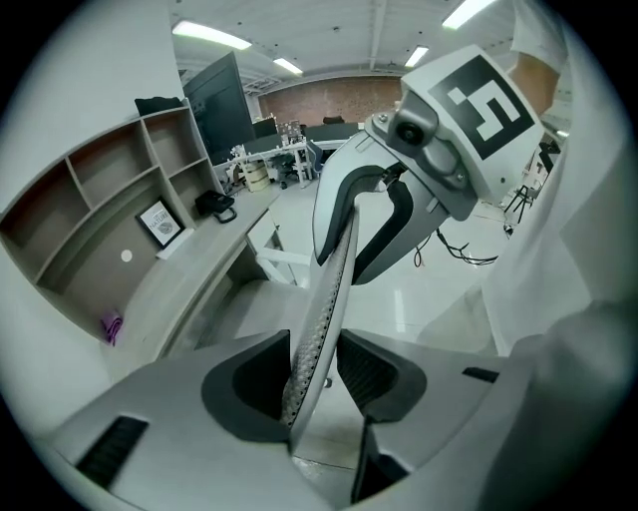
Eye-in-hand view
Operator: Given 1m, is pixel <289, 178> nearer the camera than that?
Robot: nope
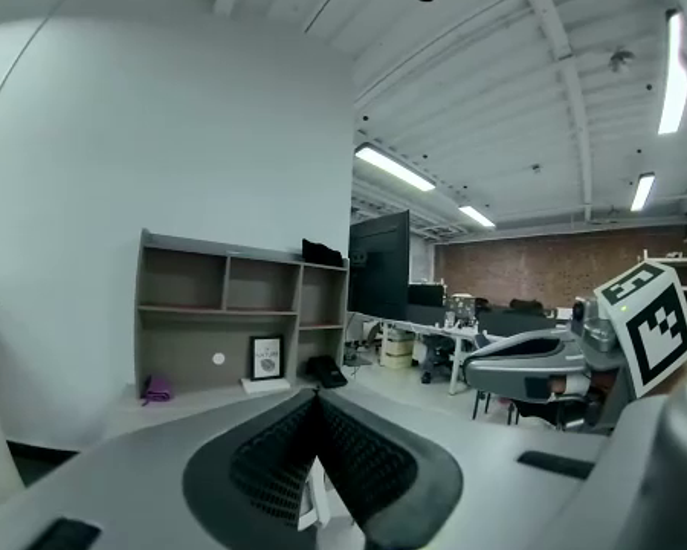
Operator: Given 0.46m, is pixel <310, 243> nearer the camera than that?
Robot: nope
